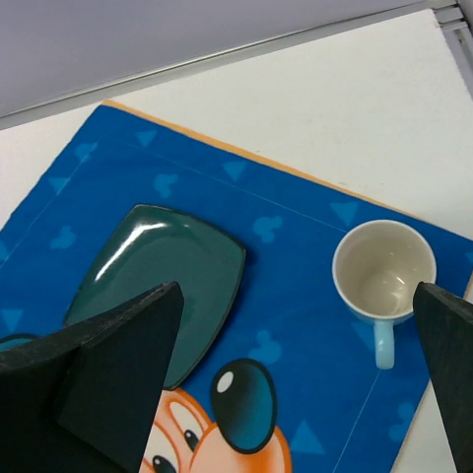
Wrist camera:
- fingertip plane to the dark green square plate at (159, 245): 208 mm
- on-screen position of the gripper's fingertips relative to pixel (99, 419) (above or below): Above
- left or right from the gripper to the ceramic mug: Right
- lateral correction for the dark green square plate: Left
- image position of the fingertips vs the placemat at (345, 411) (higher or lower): Higher
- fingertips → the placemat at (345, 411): 265 mm
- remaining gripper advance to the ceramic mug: 148 mm
